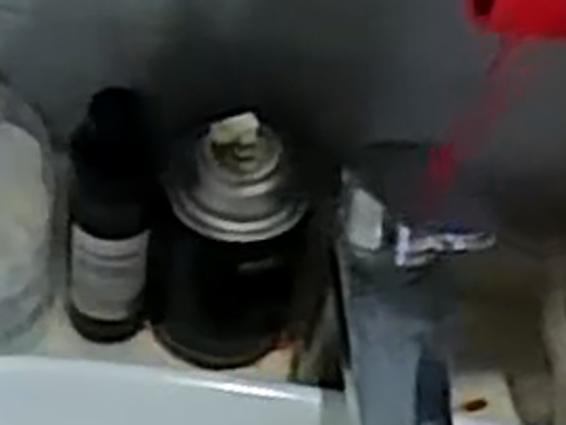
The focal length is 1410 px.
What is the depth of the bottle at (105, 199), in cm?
60.8
